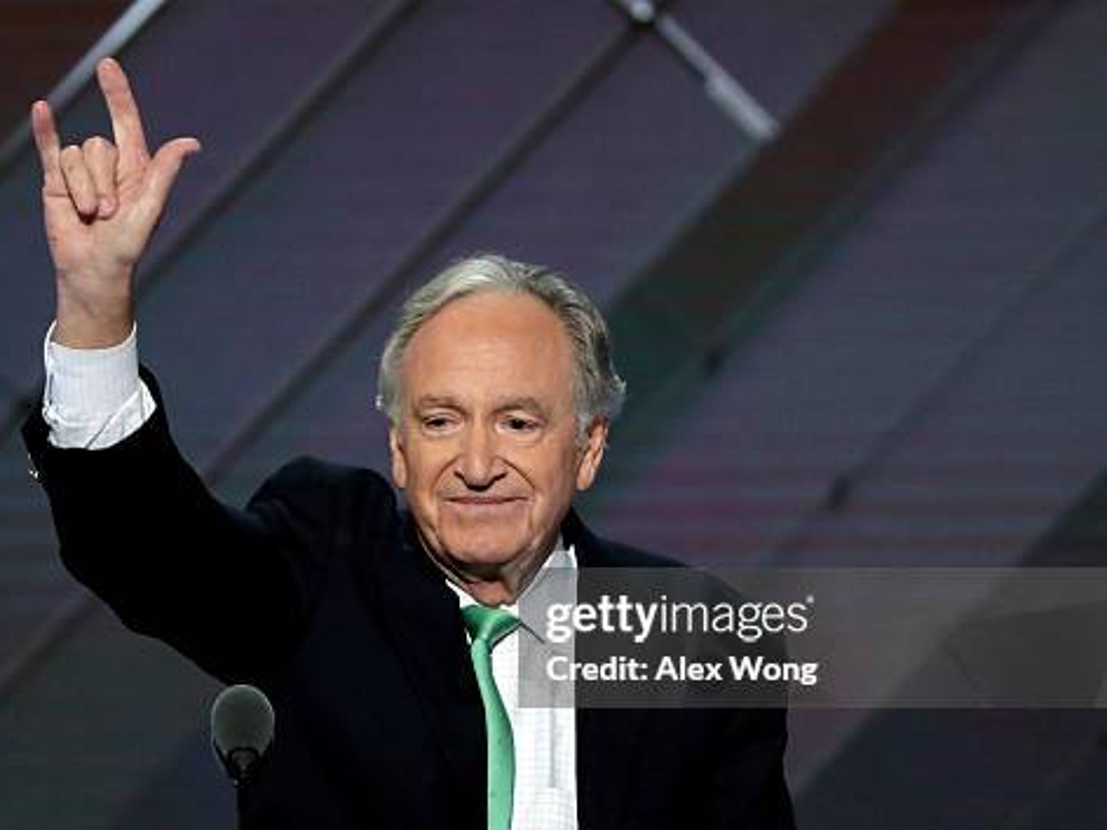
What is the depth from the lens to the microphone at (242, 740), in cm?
953.8
